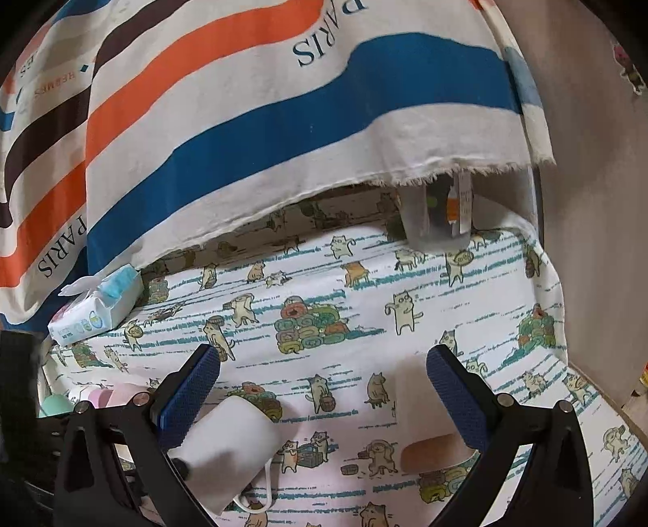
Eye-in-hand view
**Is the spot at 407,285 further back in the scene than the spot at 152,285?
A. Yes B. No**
B

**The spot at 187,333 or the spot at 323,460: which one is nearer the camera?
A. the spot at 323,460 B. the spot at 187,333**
A

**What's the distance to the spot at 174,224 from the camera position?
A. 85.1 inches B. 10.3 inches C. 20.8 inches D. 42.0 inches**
B

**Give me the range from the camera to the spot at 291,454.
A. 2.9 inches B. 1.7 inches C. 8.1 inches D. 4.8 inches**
C

